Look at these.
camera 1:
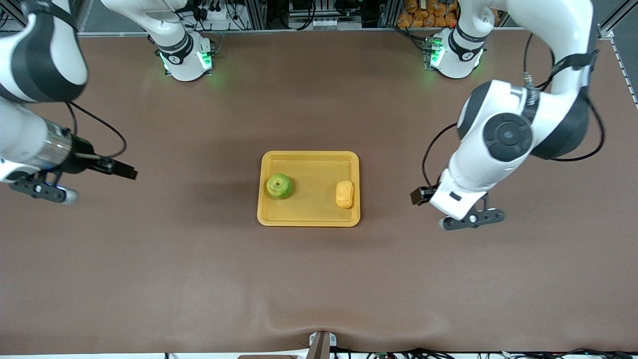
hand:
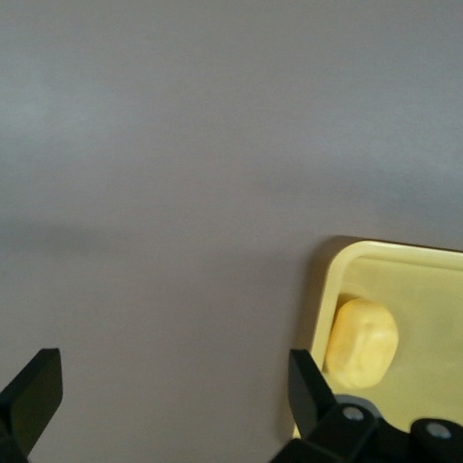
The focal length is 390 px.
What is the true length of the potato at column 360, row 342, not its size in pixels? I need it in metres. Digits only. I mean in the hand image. 0.091
